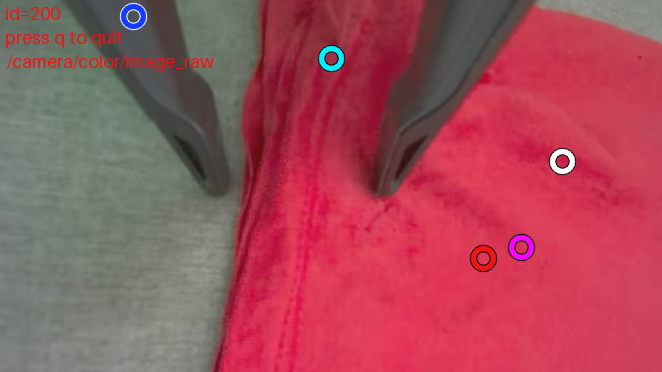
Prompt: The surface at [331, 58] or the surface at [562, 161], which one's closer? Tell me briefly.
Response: Going with the surface at [331, 58].

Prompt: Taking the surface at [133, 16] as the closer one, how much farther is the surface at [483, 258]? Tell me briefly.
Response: About 2.2 inches.

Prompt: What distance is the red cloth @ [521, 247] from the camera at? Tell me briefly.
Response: Roughly 4.8 inches.

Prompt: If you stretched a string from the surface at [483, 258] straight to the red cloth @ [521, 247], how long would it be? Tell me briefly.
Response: Around 0.6 inches, point to point.

